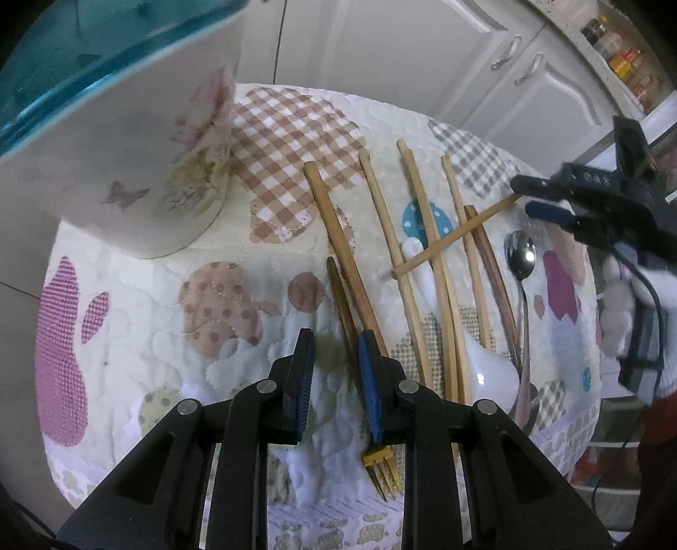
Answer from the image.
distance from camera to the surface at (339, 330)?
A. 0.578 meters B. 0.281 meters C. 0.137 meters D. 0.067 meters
C. 0.137 meters

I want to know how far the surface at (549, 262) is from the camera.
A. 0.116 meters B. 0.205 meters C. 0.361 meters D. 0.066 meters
B. 0.205 meters

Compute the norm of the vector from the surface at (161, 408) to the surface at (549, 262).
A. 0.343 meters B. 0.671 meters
A. 0.343 meters

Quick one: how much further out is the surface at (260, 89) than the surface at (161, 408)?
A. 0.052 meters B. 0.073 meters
B. 0.073 meters

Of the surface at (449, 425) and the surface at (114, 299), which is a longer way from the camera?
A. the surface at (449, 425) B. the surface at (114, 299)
B. the surface at (114, 299)

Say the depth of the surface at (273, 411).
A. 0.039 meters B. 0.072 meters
B. 0.072 meters

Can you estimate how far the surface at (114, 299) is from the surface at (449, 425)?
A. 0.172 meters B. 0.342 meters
A. 0.172 meters

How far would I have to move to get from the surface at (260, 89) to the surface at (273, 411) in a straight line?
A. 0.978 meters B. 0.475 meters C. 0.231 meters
C. 0.231 meters

